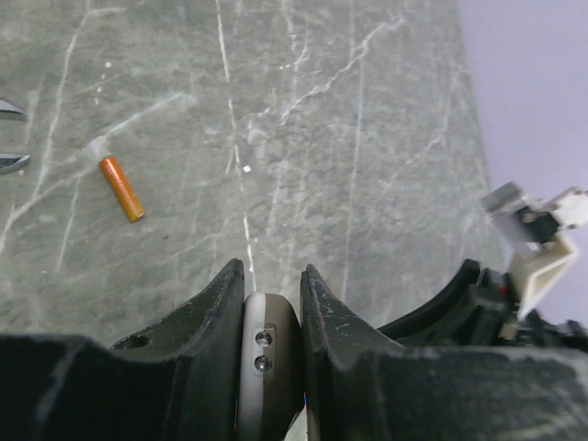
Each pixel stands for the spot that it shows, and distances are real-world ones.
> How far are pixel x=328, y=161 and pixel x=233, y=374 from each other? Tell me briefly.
Around 0.333m, point to point.
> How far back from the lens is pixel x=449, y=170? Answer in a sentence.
The depth is 0.634m.
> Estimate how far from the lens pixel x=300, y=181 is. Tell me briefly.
0.384m or so.
